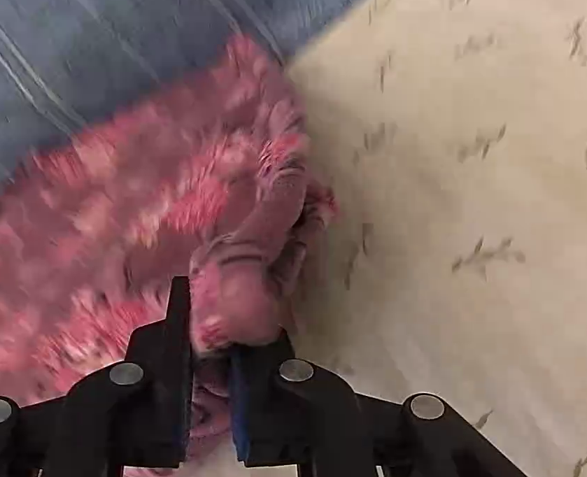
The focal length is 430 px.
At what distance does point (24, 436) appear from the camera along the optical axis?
6.4 cm

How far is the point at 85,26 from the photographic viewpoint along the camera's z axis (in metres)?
0.25

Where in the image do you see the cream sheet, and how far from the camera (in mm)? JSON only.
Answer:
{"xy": [545, 150], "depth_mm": 145}

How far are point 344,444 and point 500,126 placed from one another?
143mm

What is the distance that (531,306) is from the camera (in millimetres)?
128

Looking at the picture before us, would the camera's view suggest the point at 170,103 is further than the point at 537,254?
Yes

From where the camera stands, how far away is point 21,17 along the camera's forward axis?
23.2 centimetres

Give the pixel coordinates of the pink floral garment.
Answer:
(125, 229)

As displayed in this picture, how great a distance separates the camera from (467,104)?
17.2cm

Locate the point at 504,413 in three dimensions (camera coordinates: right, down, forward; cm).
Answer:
(6.7, 5.4, 11.3)

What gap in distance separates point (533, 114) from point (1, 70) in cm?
34.0

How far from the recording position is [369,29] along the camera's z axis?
0.739ft

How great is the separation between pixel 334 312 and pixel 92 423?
0.11 metres

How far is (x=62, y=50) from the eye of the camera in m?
0.25

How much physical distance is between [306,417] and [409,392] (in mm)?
68

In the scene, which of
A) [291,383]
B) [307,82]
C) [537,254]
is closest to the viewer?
[291,383]

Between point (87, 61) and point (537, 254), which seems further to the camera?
point (87, 61)

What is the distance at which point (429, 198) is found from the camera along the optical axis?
164 mm

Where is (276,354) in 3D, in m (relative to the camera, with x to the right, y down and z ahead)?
(-0.003, 0.026, 0.095)
